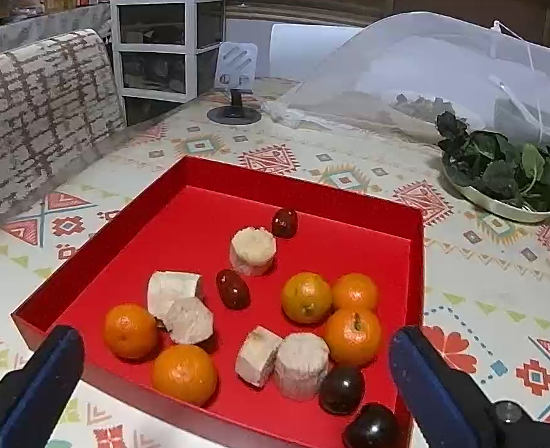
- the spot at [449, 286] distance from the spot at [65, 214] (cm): 35.6
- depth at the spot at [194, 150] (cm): 46.6
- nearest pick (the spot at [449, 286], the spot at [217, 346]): spot at [217, 346]
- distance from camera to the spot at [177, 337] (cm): 20.6
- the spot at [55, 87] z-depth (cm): 55.4
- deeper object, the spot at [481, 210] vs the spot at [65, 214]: spot at [481, 210]
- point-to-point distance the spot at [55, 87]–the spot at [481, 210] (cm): 66.2
